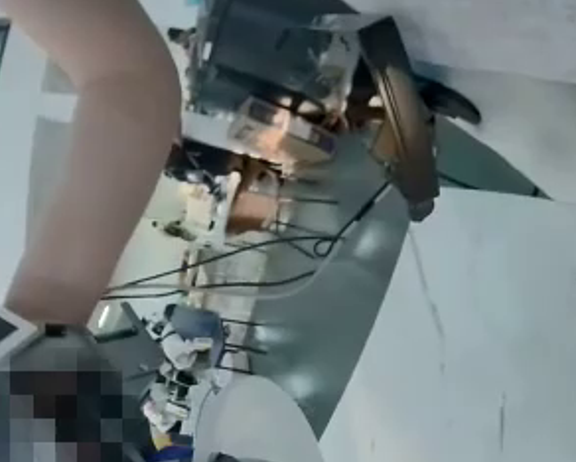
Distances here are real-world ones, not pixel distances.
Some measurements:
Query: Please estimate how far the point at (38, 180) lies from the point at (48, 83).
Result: That's roughly 0.91 metres.
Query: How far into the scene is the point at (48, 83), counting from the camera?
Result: Roughly 2.10 metres.
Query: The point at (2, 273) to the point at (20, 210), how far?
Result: Straight line: 0.67 metres.
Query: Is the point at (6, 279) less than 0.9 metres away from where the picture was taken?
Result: nope
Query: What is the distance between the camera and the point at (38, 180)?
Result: Roughly 2.27 metres.
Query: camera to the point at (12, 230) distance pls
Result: Close to 2.05 metres.
